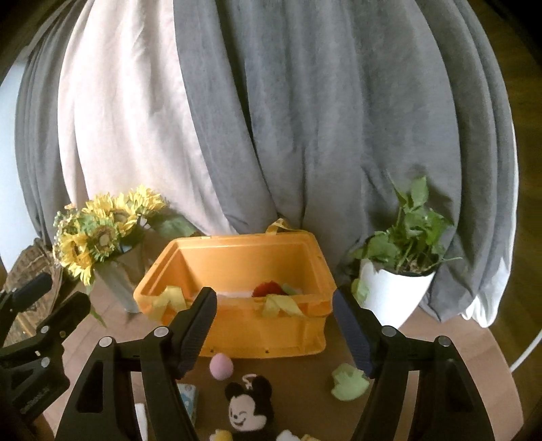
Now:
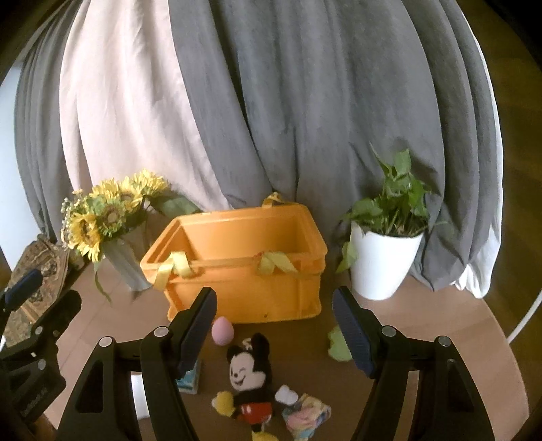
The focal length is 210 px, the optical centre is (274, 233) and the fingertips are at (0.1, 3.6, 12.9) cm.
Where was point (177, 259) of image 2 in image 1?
[172, 294]
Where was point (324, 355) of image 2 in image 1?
[327, 395]
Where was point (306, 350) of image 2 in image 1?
[309, 391]
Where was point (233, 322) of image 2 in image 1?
[232, 357]
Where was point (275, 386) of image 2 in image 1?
[276, 430]
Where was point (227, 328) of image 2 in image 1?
[225, 363]
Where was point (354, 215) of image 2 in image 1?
[369, 255]
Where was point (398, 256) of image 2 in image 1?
[409, 291]
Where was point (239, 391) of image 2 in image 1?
[239, 431]
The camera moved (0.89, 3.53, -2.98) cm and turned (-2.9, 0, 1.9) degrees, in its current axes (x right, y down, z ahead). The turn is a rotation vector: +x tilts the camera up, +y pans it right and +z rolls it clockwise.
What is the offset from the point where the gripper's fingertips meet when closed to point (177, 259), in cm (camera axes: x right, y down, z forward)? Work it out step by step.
In image 1: (172, 294)
Lens distortion: too large to triangulate
Depth by eye ≈ 27.4 cm
Right of the camera ≈ -13.7 cm
Down from the camera ≈ 3.7 cm
Offset = (right, down, depth) − fingertips = (-13.7, 3.7, 27.4) − (0.1, 3.6, 12.9) = (-13.8, 0.1, 14.5) cm
Is that point where the fingertips would close? no
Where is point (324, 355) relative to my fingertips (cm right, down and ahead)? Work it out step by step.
In image 1: (327, 395)
Lens distortion: too large to triangulate
Depth by eye ≈ 28.2 cm
Right of the camera ≈ 7.9 cm
Down from the camera ≈ 19.1 cm
Offset = (right, down, depth) − fingertips = (7.9, 19.1, 28.2) − (0.1, 3.6, 12.9) = (7.8, 15.5, 15.3) cm
Is that point where the fingertips would close? no
